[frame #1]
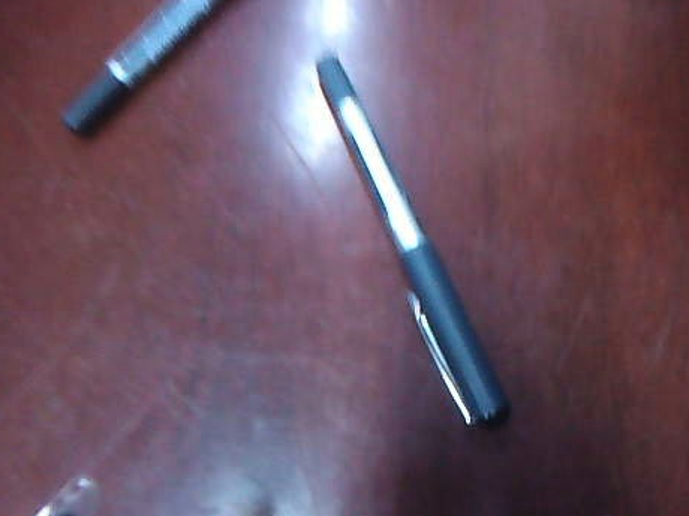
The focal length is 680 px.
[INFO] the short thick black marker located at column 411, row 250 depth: 20.9 centimetres
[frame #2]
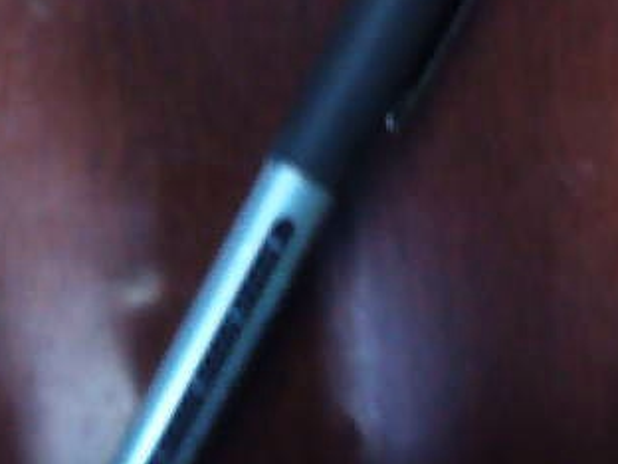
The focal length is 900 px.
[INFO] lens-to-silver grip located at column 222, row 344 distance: 10.7 centimetres
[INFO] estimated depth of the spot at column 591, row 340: 12.0 centimetres
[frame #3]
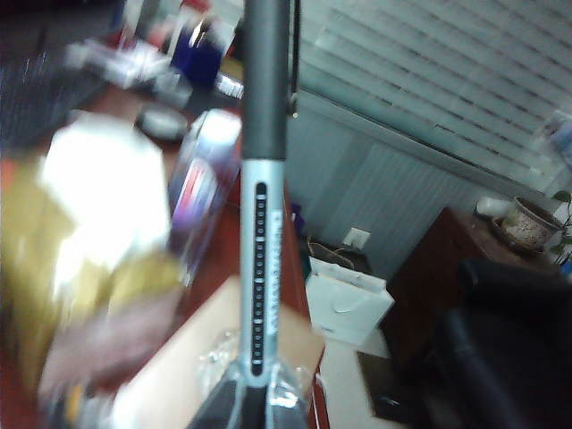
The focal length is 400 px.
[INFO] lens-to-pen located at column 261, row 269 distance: 9.6 centimetres
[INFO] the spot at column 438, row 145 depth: 150.2 centimetres
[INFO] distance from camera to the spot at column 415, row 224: 163.7 centimetres
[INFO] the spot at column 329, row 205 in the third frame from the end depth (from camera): 22.7 centimetres
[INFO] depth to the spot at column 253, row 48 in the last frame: 9.0 centimetres
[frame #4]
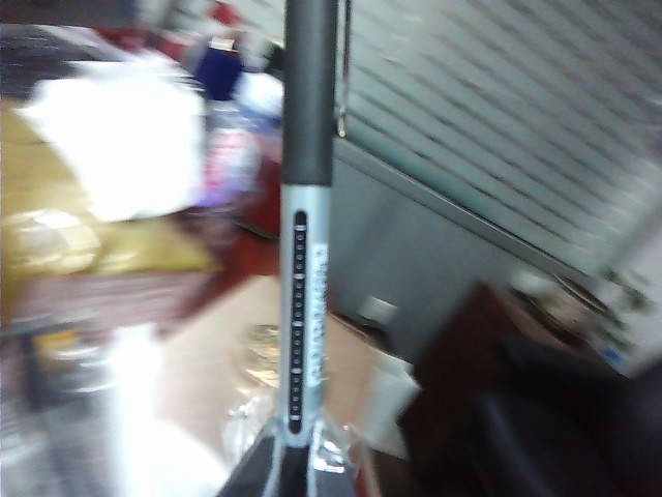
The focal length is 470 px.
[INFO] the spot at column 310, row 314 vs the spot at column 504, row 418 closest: the spot at column 310, row 314
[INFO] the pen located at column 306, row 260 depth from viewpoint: 9.6 centimetres
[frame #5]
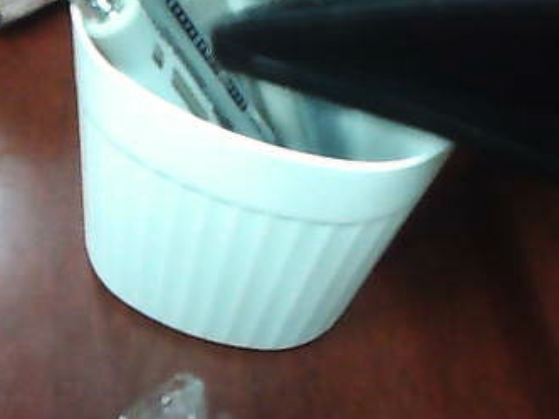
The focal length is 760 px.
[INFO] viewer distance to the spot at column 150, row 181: 16.2 centimetres
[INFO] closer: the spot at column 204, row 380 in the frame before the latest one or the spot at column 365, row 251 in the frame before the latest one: the spot at column 204, row 380 in the frame before the latest one
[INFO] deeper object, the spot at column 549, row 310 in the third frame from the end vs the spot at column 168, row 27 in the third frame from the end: the spot at column 549, row 310 in the third frame from the end
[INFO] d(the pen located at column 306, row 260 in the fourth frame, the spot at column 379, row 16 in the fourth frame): 127.8 centimetres
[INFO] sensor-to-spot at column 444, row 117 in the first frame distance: 23.7 centimetres
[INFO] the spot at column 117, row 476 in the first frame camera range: 19.9 centimetres
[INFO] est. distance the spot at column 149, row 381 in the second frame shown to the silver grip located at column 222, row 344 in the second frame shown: 1.7 centimetres
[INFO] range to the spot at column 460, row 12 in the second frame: 11.5 centimetres
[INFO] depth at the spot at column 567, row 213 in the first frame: 22.0 centimetres
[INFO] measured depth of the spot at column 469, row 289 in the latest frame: 25.4 centimetres
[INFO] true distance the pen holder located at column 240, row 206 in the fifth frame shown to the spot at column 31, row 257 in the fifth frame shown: 9.9 centimetres
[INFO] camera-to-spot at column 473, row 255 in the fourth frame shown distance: 155.7 centimetres
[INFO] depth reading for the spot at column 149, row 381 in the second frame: 11.8 centimetres
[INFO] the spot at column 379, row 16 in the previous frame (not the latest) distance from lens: 121.6 centimetres
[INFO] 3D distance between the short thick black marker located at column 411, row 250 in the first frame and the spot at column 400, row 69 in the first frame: 7.5 centimetres
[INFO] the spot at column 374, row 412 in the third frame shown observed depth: 134.2 centimetres
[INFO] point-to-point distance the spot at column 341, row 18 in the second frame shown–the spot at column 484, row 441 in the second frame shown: 5.8 centimetres
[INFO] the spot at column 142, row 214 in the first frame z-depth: 23.0 centimetres
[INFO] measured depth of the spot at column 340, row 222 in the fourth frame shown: 144.2 centimetres
